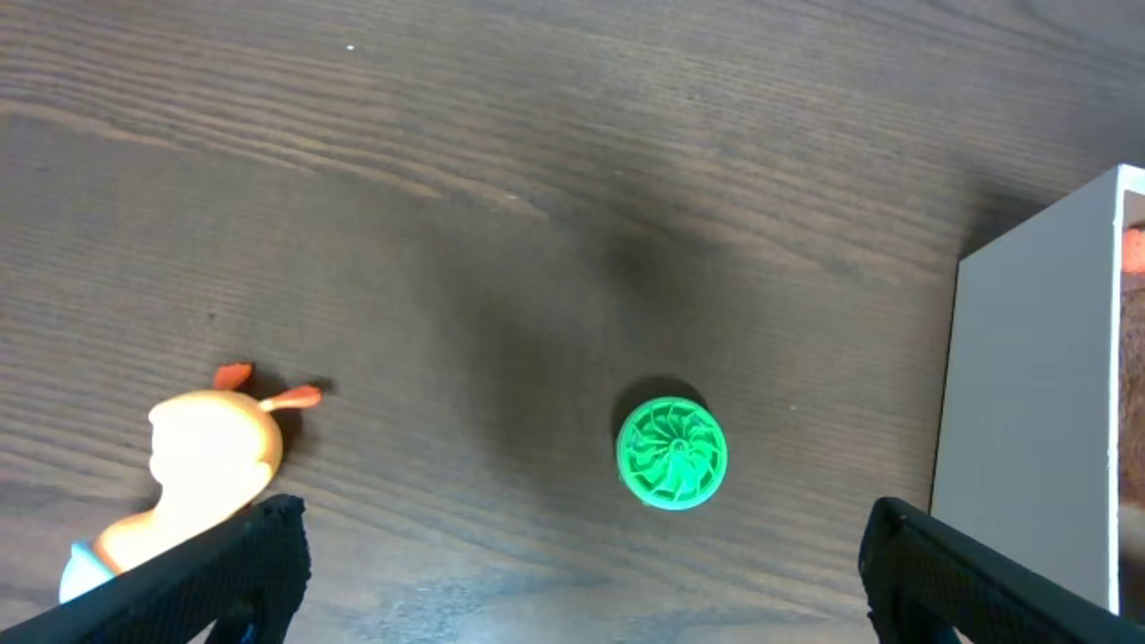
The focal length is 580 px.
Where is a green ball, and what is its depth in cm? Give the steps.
Pixel: (675, 453)
Edges: (671, 398), (671, 510)
Size in pixels = 510 - 398 = 112 px
Real size ≈ 5.1 cm
Distance = focal length · real size / size in pixels = 580 · 5.1 / 112 = 26.4 cm
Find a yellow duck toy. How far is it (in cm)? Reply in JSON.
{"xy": [206, 467], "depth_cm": 24.9}
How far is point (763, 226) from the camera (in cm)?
34.0
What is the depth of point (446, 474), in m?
0.285
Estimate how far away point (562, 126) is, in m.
0.354
